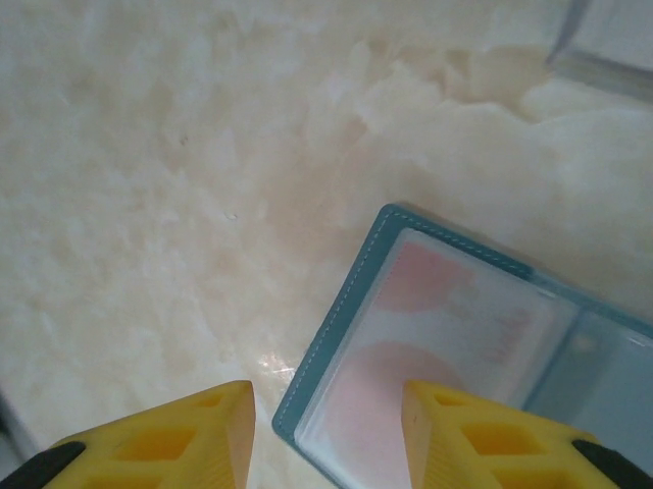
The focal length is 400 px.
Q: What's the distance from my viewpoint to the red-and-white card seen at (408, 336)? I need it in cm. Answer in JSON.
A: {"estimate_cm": 14.5}
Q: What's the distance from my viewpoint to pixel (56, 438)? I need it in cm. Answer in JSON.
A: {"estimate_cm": 22.3}
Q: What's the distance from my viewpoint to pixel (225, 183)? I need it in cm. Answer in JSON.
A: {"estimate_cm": 20.0}
